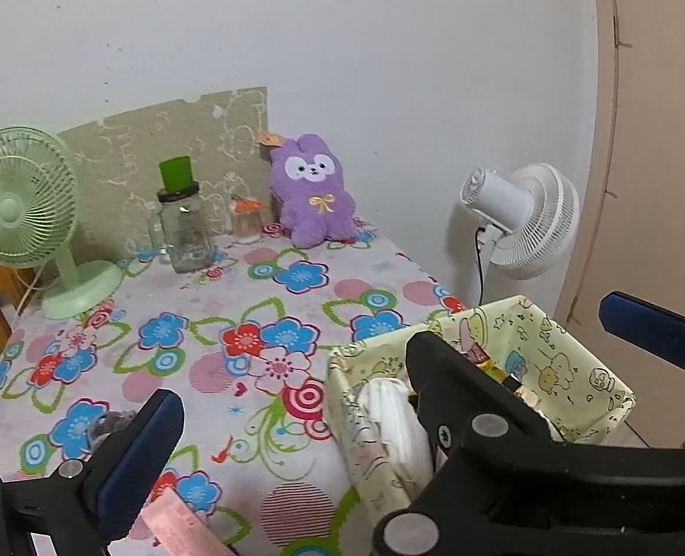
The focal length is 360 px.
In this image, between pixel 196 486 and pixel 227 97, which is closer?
pixel 196 486

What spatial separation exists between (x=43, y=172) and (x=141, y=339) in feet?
0.881

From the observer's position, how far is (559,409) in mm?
259

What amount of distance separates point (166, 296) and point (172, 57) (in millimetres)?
430

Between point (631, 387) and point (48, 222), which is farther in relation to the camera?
point (631, 387)

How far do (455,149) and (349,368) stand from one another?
730 millimetres

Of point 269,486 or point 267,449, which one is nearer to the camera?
point 269,486

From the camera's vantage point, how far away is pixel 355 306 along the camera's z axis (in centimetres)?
46.9

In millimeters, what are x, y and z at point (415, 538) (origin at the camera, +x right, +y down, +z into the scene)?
(11, 36, 40)

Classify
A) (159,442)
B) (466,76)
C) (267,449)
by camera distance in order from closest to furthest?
(159,442), (267,449), (466,76)

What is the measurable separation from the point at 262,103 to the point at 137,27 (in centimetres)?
29.3

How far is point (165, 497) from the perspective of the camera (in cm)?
23.1

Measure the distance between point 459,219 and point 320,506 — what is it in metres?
0.831

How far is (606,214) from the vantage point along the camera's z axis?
0.955 meters

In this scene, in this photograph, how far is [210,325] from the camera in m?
0.443

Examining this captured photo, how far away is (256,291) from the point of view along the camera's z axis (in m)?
0.509

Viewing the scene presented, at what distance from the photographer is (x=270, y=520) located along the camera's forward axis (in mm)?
228

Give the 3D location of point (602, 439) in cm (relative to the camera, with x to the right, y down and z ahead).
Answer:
(16.8, 10.1, 16.9)

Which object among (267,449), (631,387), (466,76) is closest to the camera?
(267,449)

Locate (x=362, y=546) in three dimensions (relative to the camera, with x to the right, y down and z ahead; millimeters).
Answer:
(16, 196, 209)

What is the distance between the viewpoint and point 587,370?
23.1cm

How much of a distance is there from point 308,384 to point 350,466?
13.4cm

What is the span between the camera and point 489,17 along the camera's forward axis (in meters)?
0.668
